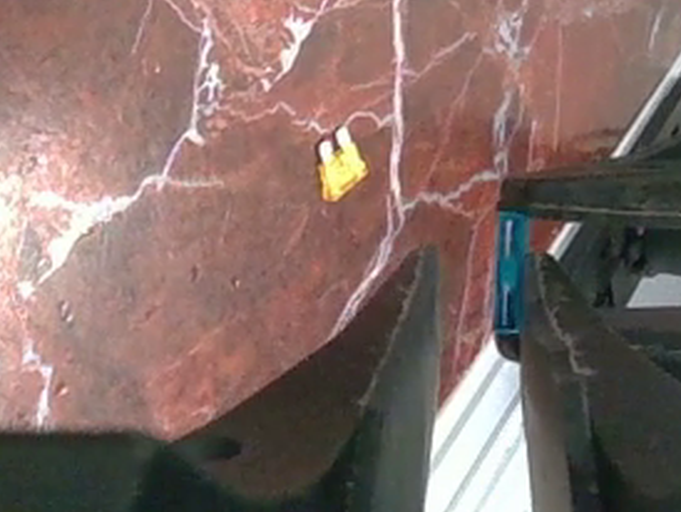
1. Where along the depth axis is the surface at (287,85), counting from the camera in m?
roughly 0.29 m
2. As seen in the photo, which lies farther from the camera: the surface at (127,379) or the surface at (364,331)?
the surface at (127,379)
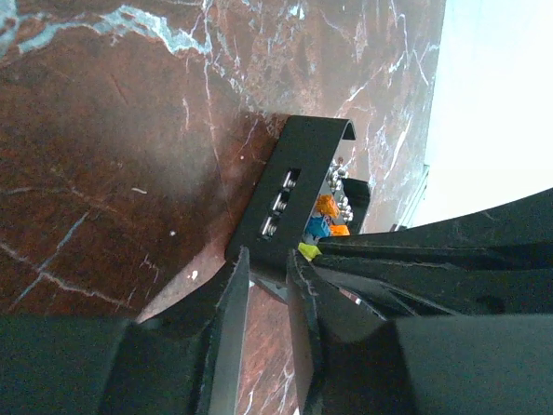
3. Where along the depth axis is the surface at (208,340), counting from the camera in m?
roughly 0.07 m
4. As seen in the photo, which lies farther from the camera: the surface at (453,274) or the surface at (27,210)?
the surface at (453,274)
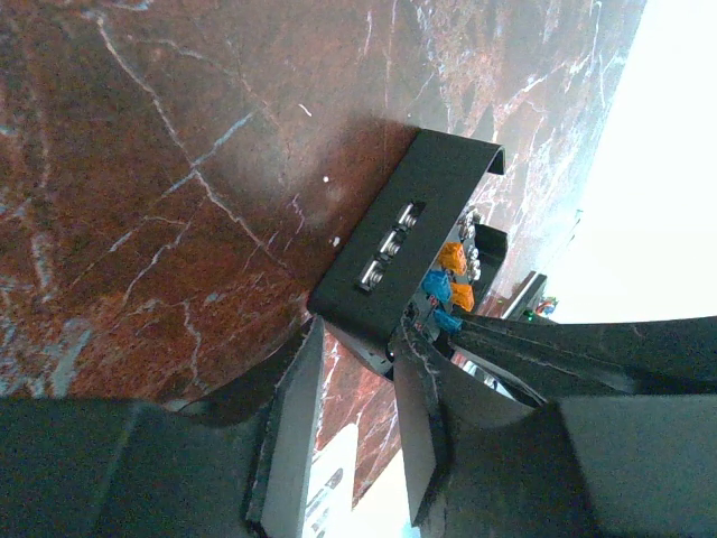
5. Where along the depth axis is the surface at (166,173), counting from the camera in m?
roughly 0.09 m
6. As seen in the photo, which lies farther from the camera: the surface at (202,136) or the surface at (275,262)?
the surface at (275,262)
